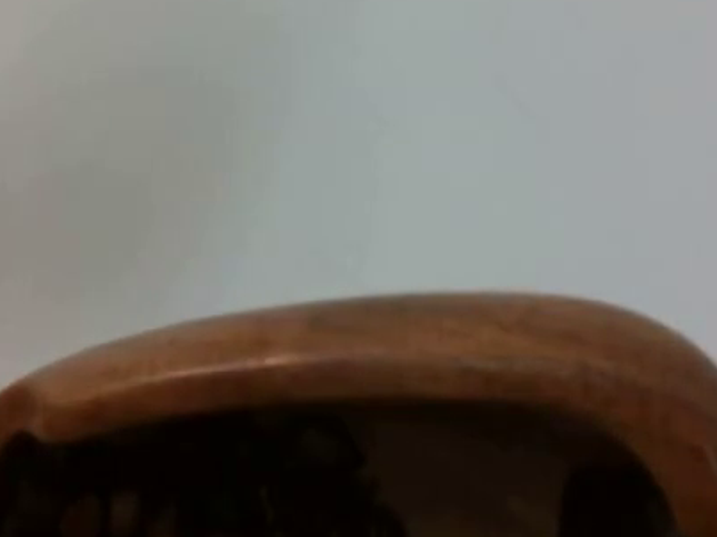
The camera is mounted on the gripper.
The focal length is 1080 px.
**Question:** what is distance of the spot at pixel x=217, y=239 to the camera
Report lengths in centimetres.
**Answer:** Approximately 40.0 cm.

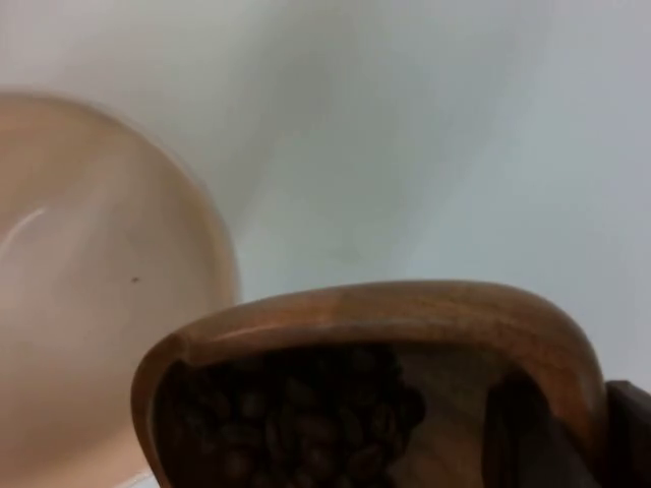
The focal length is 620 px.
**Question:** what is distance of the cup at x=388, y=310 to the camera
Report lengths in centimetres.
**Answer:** Approximately 10.5 cm.

